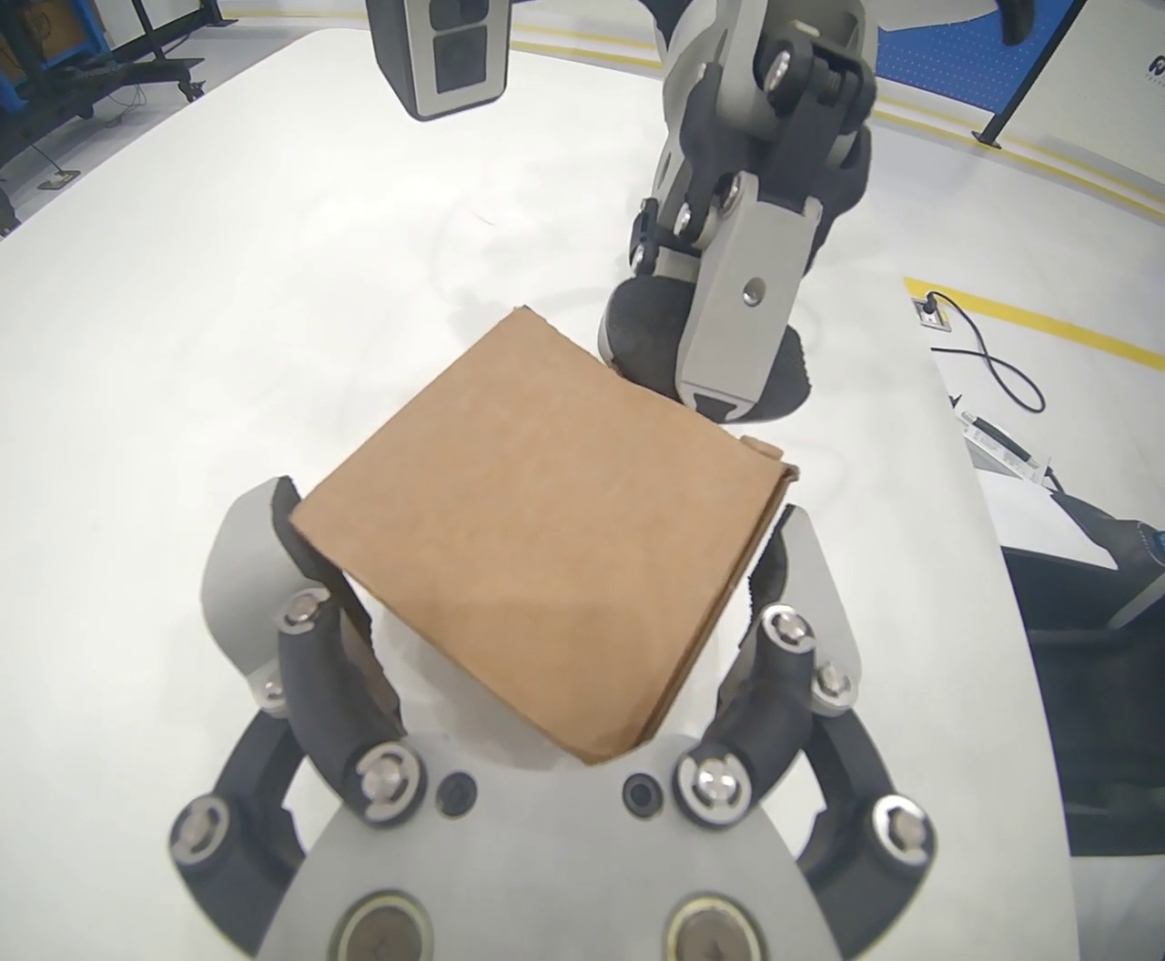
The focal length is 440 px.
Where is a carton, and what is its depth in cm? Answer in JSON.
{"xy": [547, 566], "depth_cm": 8.7}
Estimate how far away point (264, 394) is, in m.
0.197
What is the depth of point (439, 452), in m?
0.099
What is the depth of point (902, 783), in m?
0.143
